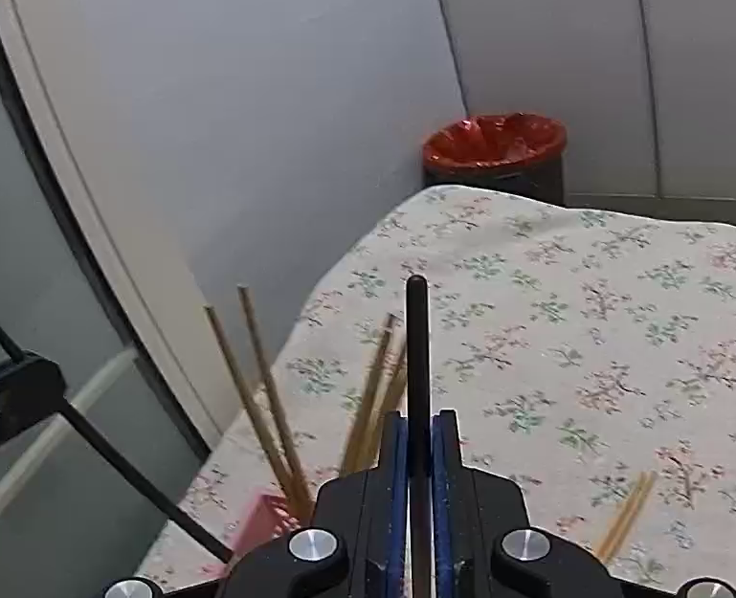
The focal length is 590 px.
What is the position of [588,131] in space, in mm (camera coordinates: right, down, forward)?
(427, -329, 1067)

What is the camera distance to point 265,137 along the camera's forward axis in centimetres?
73.5

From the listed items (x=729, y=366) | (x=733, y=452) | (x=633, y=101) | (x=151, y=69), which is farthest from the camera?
(x=633, y=101)

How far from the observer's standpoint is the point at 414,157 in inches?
40.75

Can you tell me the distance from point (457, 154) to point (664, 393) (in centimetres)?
73.4

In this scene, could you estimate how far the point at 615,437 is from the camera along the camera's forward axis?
1.325ft

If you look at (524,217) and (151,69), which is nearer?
(151,69)

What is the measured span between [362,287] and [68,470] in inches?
13.81

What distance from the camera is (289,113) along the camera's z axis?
76.6 cm

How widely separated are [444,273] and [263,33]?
0.393 meters

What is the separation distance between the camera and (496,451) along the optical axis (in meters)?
0.434

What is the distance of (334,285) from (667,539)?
16.48 inches

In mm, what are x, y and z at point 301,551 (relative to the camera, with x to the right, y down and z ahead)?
(-10, 36, 78)

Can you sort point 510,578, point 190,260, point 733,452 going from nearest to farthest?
1. point 510,578
2. point 733,452
3. point 190,260

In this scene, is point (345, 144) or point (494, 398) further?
point (345, 144)

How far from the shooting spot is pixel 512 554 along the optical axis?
7.5 cm

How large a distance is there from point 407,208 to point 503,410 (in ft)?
1.088

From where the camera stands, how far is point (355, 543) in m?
0.084

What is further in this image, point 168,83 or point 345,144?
point 345,144

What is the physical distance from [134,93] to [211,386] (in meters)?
0.314

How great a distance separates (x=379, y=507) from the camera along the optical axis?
91 mm

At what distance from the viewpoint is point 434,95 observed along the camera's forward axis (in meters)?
1.073

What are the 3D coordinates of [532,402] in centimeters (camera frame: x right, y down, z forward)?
(13.2, 8.4, 46.0)
